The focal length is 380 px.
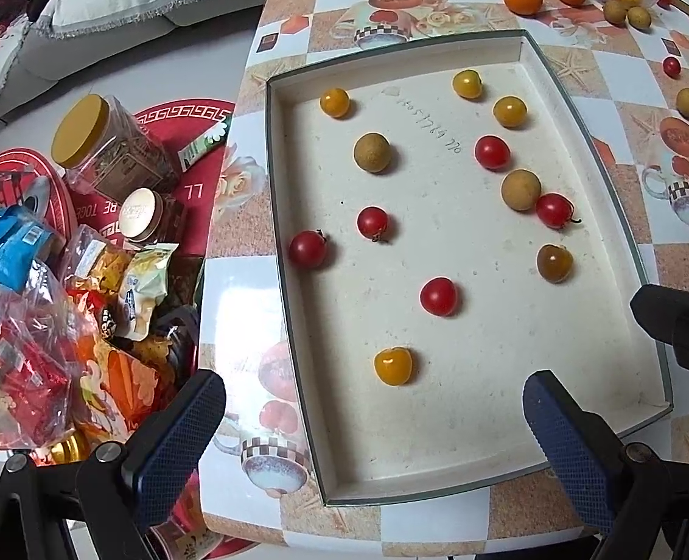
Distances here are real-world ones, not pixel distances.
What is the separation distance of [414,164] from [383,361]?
13.2cm

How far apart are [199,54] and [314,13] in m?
1.08

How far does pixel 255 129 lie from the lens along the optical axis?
28.5 centimetres

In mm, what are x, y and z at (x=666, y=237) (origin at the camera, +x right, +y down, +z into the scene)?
(232, -29, 197)

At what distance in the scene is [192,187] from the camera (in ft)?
1.71

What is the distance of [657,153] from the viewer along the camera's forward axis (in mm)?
209

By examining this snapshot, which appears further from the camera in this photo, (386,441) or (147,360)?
(147,360)

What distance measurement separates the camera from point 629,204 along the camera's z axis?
0.684ft

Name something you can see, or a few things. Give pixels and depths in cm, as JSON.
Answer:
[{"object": "red tomato", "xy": [437, 296], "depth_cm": 20.3}, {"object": "shallow cream tray", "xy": [602, 167], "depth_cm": 18.5}]

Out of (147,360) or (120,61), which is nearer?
(147,360)

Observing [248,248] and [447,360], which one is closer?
[447,360]

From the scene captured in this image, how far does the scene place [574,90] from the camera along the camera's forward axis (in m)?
0.23

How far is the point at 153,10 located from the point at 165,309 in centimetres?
101.1

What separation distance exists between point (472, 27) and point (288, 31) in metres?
0.18

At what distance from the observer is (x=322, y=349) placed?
0.23m

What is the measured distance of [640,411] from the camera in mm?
165

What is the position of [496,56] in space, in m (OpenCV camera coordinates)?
(0.119, -0.179, 0.245)

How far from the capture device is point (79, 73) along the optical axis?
1.33 meters
